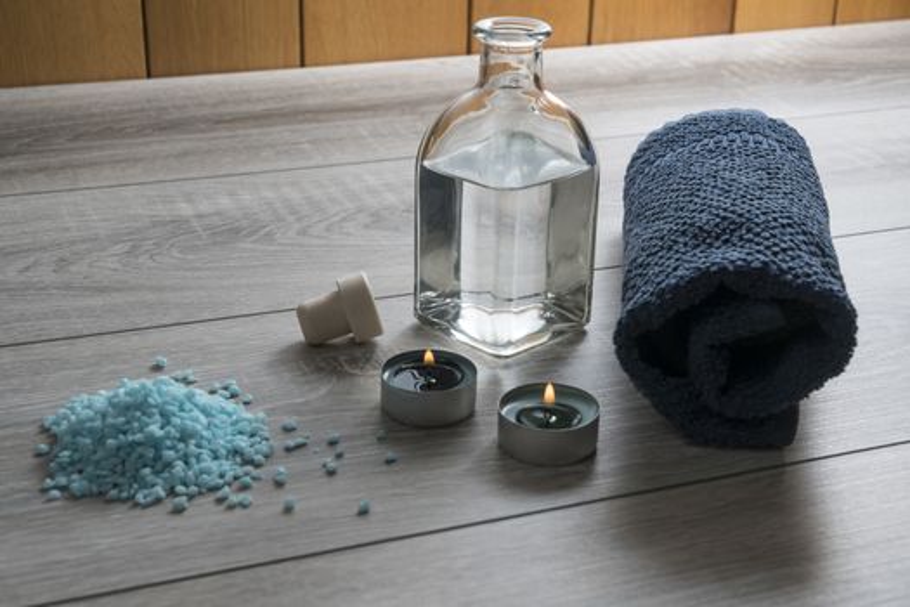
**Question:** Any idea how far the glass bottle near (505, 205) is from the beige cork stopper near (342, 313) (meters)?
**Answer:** 0.082 meters

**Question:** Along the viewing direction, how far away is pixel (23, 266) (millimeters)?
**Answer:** 967 millimeters

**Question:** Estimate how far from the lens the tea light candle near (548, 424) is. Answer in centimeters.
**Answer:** 81.6 centimeters

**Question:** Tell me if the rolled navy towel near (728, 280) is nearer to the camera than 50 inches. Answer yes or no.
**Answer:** Yes

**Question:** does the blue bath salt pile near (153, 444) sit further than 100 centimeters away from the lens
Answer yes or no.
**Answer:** No

